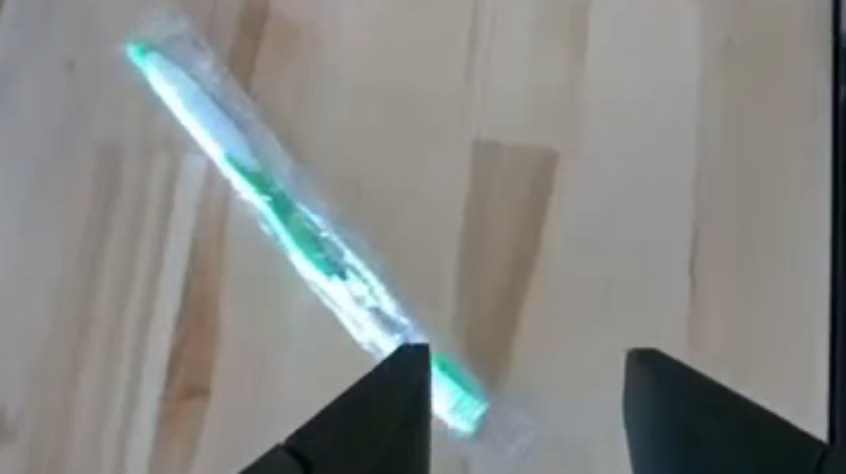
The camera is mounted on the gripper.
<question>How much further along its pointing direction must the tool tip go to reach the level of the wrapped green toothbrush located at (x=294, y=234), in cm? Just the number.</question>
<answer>15.3</answer>
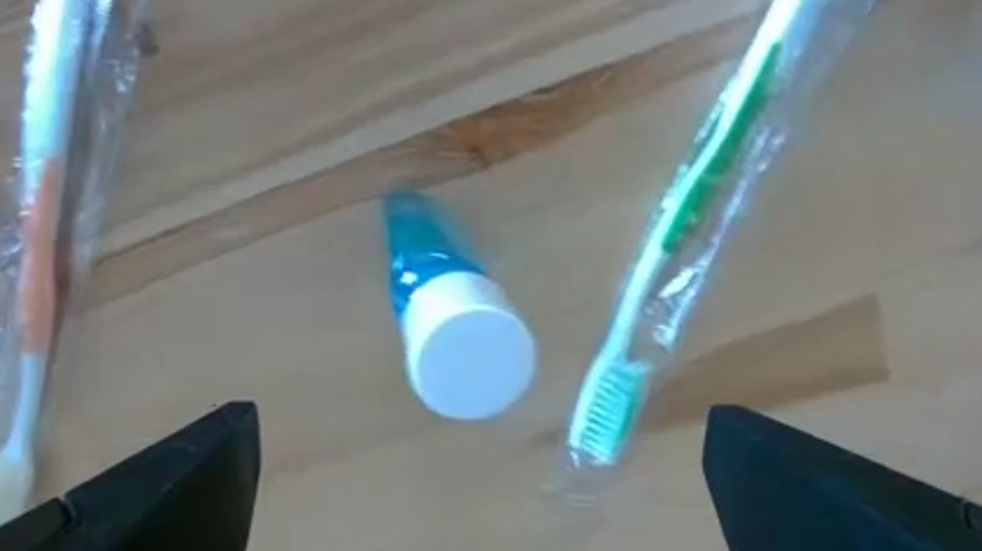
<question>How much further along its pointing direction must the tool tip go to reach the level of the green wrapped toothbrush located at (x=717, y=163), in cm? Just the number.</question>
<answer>11.0</answer>
